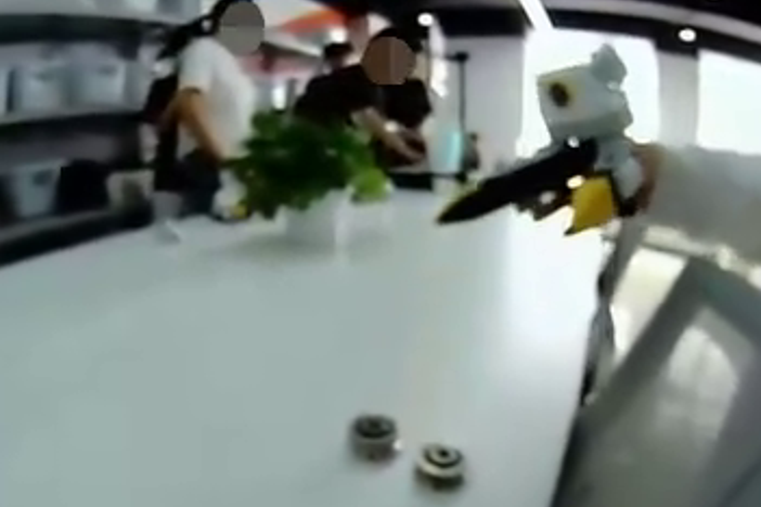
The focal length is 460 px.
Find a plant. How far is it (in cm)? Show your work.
Pixel: (295, 163)
Endpoints: (233, 171), (370, 147)
Size in the image = √((370 - 233)² + (171 - 147)²) = 139 px
Real size ≈ 30.2 cm
Distance from the camera = focal length · real size / size in the image = 460 · 30.2 / 139 = 99.9 cm
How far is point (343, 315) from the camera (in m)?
0.641
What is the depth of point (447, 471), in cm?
30.9
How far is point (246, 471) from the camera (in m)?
0.338
